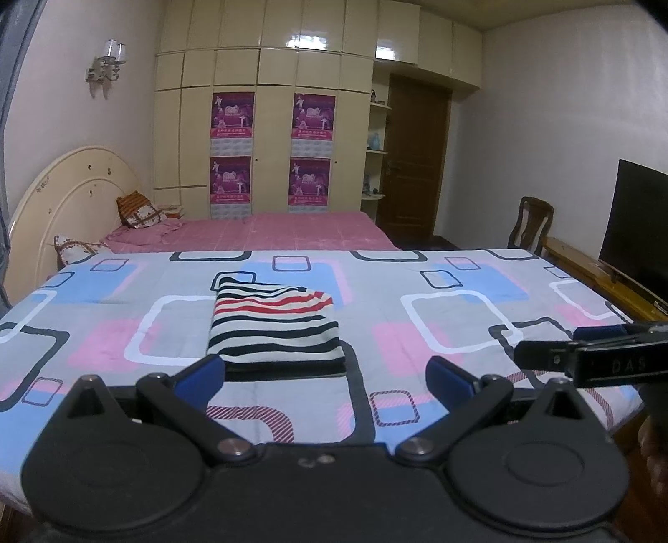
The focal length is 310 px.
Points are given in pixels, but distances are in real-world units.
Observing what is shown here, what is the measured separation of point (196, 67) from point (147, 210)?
1518 millimetres

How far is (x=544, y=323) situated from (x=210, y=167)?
9.650 ft

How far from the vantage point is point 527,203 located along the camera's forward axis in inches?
95.52

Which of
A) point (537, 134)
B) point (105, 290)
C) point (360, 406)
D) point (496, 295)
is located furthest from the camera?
point (537, 134)

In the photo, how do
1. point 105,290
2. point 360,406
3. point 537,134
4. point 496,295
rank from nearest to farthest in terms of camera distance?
point 360,406, point 105,290, point 496,295, point 537,134

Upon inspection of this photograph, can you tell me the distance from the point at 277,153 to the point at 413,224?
6.676 feet

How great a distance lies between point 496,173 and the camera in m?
2.855

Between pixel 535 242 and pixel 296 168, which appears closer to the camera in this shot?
pixel 535 242

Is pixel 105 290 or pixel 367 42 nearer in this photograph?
pixel 105 290

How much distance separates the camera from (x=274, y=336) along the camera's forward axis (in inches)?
20.06

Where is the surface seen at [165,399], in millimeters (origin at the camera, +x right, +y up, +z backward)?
(-48, -33, -77)

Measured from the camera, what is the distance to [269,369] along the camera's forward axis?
1.545ft

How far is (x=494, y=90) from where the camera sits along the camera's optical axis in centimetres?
262.4

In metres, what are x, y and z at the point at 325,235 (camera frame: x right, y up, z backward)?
(-0.026, 0.309, -1.966)

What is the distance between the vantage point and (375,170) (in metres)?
3.515

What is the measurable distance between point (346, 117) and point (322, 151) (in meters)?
0.432

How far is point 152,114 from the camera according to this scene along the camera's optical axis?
2.291 metres

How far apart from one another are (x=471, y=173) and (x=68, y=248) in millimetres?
3882

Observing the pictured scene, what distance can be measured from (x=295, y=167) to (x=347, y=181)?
0.553 metres

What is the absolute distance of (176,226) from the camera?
218.5 cm

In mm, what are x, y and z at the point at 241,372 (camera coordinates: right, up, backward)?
(-140, -140, -466)

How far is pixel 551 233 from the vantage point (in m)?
2.183

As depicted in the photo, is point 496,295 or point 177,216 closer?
point 496,295
